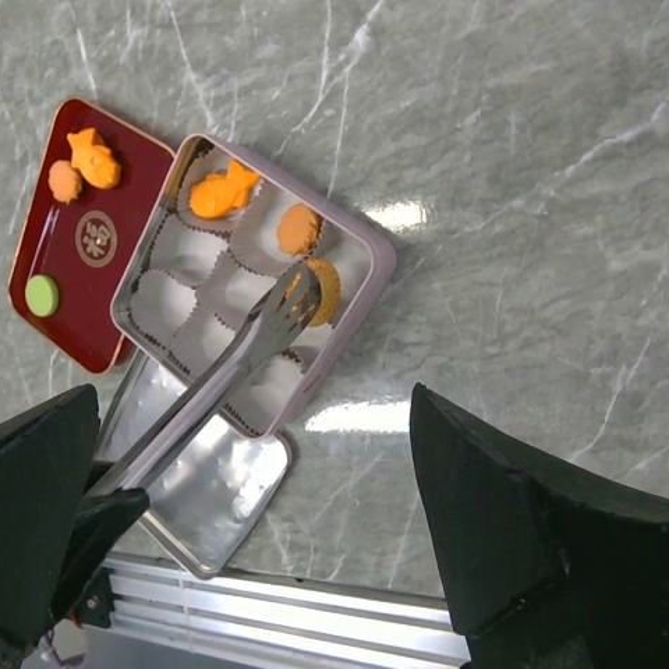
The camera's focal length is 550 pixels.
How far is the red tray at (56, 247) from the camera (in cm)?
56.2
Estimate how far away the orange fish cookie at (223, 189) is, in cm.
45.1
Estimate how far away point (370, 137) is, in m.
0.408
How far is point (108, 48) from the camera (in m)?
0.511
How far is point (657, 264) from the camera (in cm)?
33.6
